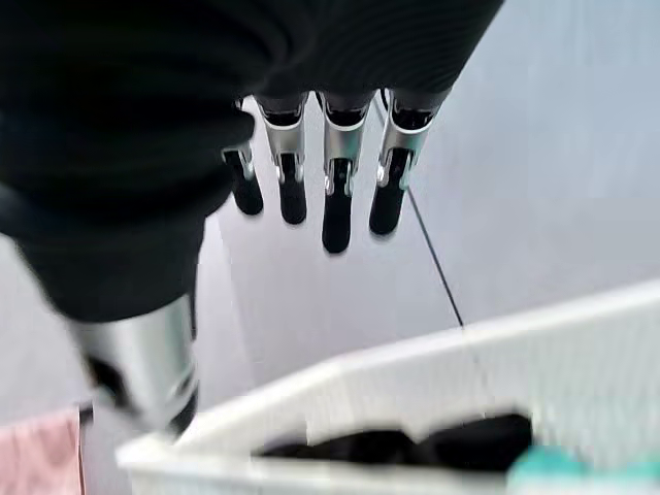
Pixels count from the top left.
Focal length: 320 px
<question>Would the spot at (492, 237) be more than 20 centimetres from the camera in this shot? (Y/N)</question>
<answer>Y.</answer>
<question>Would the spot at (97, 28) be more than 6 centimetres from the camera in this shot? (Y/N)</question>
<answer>N.</answer>
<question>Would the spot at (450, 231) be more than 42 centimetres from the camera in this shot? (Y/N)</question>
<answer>Y.</answer>
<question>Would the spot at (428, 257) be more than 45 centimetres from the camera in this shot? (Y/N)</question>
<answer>Y.</answer>
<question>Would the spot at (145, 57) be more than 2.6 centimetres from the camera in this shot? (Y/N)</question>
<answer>Y.</answer>
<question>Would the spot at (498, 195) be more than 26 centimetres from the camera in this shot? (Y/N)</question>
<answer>Y.</answer>
